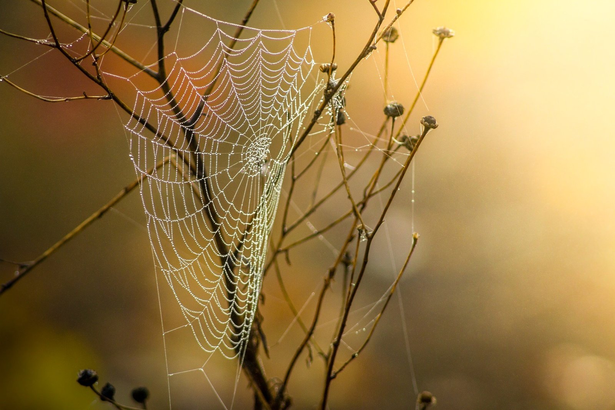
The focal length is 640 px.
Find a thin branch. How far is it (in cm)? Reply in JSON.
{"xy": [384, 307], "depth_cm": 37.5}
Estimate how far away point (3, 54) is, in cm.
54.8
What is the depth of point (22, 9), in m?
0.548
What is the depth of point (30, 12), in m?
0.551
